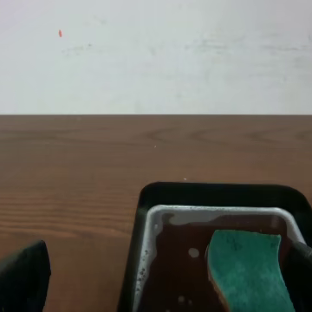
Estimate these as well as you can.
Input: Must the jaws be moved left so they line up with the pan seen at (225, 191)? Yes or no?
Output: no
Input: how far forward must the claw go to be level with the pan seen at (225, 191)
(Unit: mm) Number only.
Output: 216
